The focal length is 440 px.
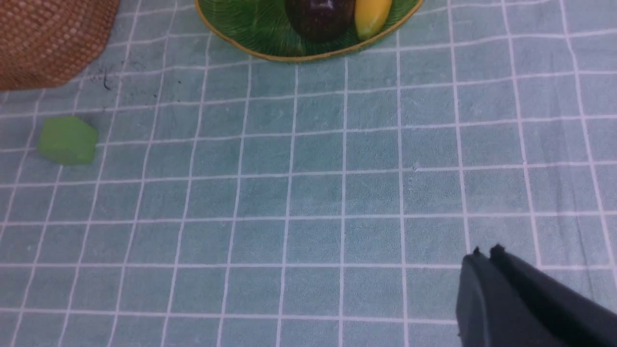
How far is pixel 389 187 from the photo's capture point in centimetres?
36.3

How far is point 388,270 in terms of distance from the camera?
0.339m

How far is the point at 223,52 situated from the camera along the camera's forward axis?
452 millimetres

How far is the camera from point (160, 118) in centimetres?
44.0

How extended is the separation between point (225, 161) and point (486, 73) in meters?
0.245

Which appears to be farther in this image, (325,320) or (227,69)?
(227,69)

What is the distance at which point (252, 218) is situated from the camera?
379 millimetres

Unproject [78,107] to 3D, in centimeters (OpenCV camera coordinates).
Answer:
(-25.4, -7.9, 46.6)

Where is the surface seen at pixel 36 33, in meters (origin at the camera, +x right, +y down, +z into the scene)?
(-0.263, -0.138, 0.408)

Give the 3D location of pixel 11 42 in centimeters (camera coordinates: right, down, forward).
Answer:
(-28.1, -12.8, 40.1)

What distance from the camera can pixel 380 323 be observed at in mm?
326

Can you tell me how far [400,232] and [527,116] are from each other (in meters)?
0.142

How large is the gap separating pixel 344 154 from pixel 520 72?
166mm

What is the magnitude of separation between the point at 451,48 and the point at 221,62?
227 millimetres

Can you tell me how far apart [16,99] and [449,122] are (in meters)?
0.465

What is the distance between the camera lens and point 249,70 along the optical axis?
0.437 metres

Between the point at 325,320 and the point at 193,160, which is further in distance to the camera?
the point at 193,160

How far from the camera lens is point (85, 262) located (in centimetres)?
39.6

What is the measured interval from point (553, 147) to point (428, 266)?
0.454ft

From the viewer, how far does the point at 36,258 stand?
40.9 cm
